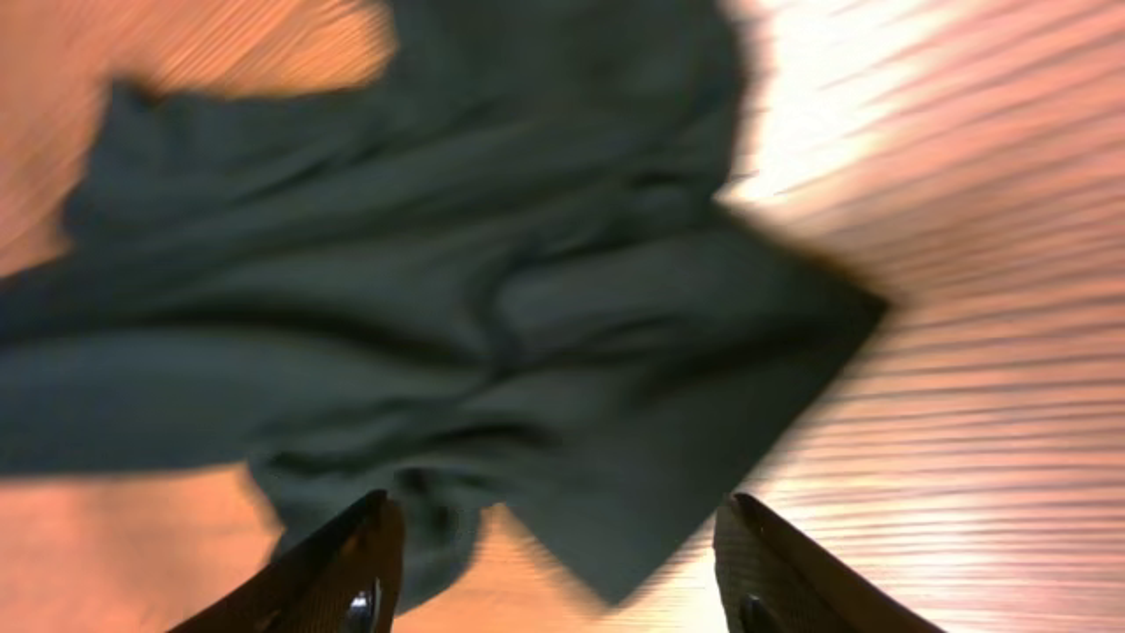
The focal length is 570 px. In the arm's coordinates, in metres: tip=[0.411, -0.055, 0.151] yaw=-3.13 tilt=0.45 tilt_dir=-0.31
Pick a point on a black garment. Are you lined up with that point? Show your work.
Black garment: pixel (412, 289)
Going straight down, the gripper lands at: (719, 299)
Error right in the image ≈ -0.156 m
Error up in the image ≈ -0.012 m
Image right, in the arm's axes = (cos(yaw), sin(yaw)) = (cos(-3.13), sin(-3.13)) = (-1.000, -0.012)
Image up, in the arm's axes = (-sin(yaw), cos(yaw)) = (0.012, -1.000)
Move = error right × image right + error up × image up = -0.156 × (-1.000, -0.012) + (-0.012) × (0.012, -1.000) = (0.156, 0.014) m
New position = tip + move = (0.411, -0.055) + (0.156, 0.014) = (0.567, -0.041) m
Length of the move = √(0.156² + 0.014²) = 0.157 m
Lined up (within 0.02 m)? 0.157 ≥ 0.02, so no
